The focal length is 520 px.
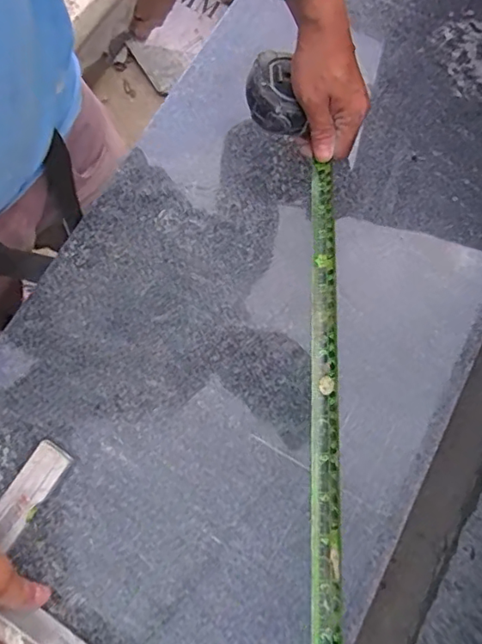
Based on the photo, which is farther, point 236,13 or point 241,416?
point 236,13

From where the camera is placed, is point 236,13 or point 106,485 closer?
point 106,485

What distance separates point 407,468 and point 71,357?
0.343m

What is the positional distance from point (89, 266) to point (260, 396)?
0.225 metres

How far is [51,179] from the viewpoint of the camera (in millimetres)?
520

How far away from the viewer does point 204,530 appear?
513mm

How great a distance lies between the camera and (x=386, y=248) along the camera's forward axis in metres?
0.531

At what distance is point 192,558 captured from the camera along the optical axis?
0.512 m

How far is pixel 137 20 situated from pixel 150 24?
0.136 feet

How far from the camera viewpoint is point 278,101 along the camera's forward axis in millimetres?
452

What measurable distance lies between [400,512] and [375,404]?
96mm

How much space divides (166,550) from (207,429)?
10.7 centimetres

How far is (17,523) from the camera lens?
0.530m

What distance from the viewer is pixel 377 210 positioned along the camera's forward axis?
53.9 centimetres

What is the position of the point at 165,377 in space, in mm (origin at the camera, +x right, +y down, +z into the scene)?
(-71, 48, 541)

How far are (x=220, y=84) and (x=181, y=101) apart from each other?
49mm

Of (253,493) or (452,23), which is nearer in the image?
(253,493)

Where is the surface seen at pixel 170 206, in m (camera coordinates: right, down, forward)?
(-0.075, -0.129, 0.569)

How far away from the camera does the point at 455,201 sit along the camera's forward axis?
529 millimetres

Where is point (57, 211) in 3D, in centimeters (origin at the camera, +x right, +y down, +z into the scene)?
(-18.5, -11.8, 55.2)

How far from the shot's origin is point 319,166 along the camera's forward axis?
46.5cm
